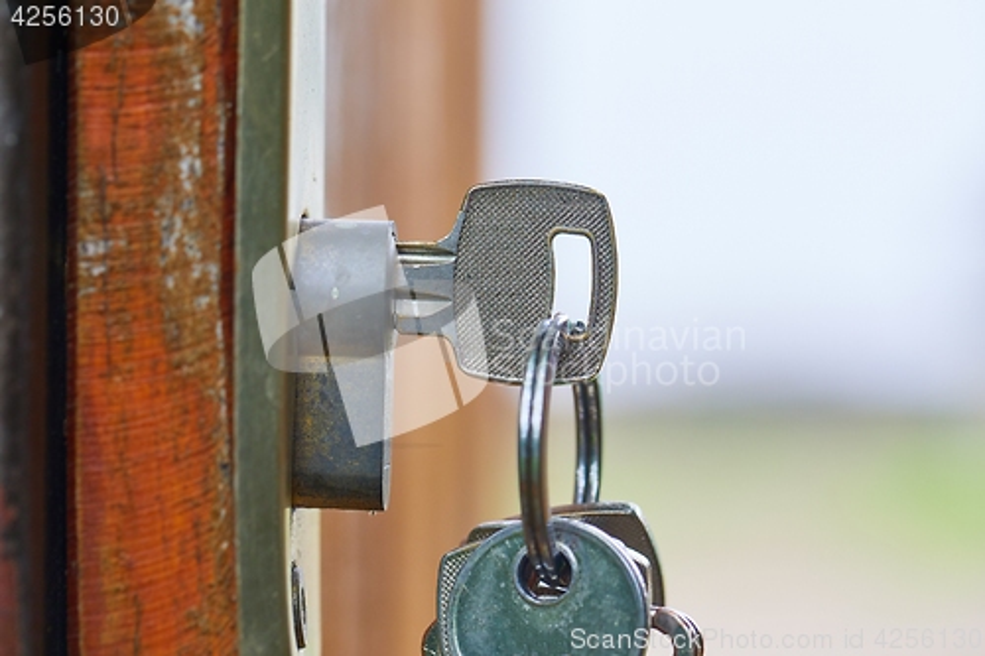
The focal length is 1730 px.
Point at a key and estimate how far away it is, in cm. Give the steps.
Location: (509, 278)
Edge pixels: (400, 331), (611, 225)
Apparent span = sqrt((611 - 400)^2 + (331 - 225)^2) = 236 px
Real span: about 2.9 cm
Distance from the camera = focal length * real span / apparent span = 1730 * 2.9 / 236 = 21.3 cm
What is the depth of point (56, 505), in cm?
18.3
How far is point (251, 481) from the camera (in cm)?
18.5
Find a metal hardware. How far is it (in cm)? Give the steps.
Location: (351, 369)
Edge pixels: (341, 507), (347, 221)
Apparent span = sqrt((347 - 341)^2 + (507 - 221)^2) = 286 px
Real span: about 3.3 cm
Distance from the camera = focal length * real span / apparent span = 1730 * 3.3 / 286 = 20.0 cm
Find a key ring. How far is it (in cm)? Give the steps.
Location: (538, 442)
Edge pixels: (546, 582), (558, 314)
Apparent span = sqrt((558 - 546)^2 + (582 - 314)^2) = 268 px
Real span: about 3.0 cm
Distance from the camera = focal length * real span / apparent span = 1730 * 3.0 / 268 = 19.4 cm
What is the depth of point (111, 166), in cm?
18.1
